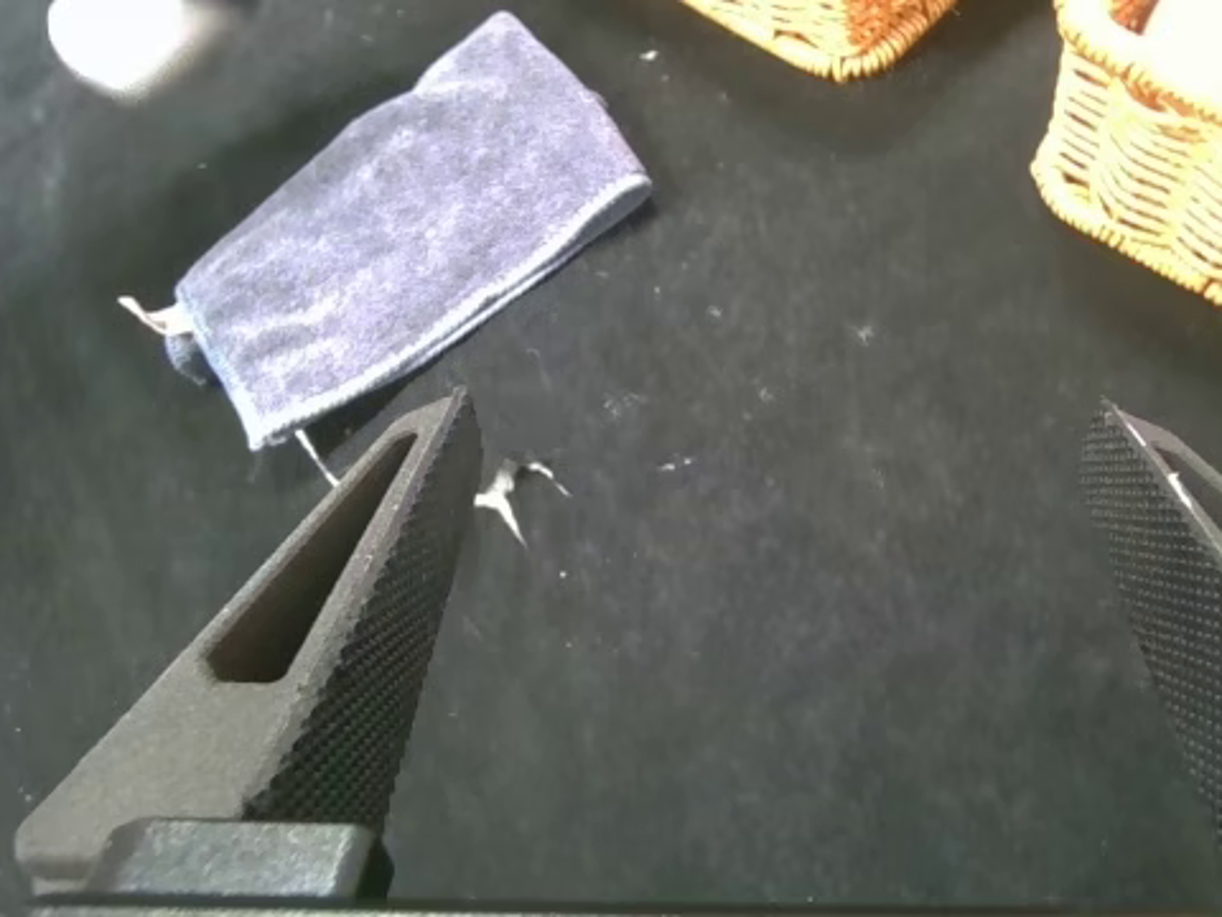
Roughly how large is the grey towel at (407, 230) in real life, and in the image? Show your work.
Actual size ≈ 17.0 cm
Endpoints: (217, 374), (591, 92)
Size in pixels = √((591 - 217)² + (374 - 92)²) = 468 px
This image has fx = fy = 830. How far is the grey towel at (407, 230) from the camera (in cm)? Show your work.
Depth = focal length × actual size / size in pixels = 830 × 17.0 / 468 = 30.1 cm
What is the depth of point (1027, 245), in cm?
26.0
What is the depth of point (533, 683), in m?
0.249
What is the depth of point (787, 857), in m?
0.214
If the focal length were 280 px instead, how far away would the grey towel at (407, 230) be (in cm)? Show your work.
Depth = focal length × actual size / size in pixels = 280 × 17.0 / 468 = 10.2 cm
